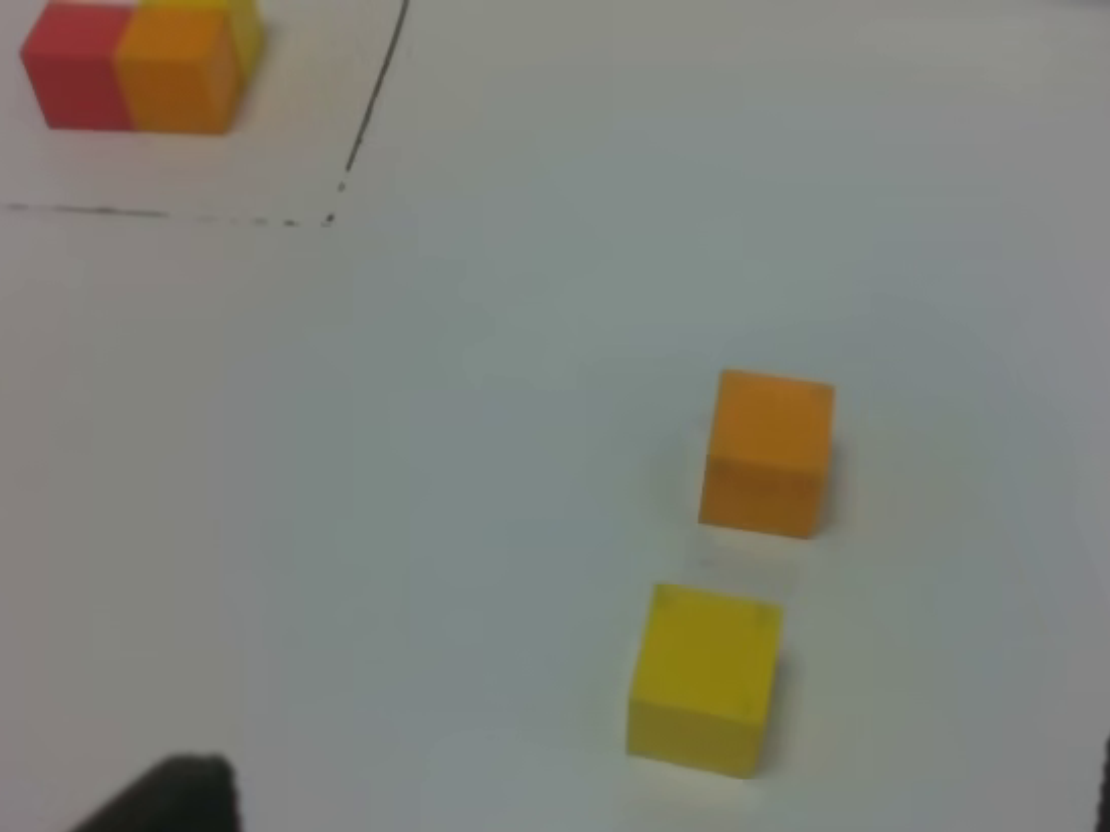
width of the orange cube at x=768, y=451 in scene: 4.0 cm
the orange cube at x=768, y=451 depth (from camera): 41.5 cm
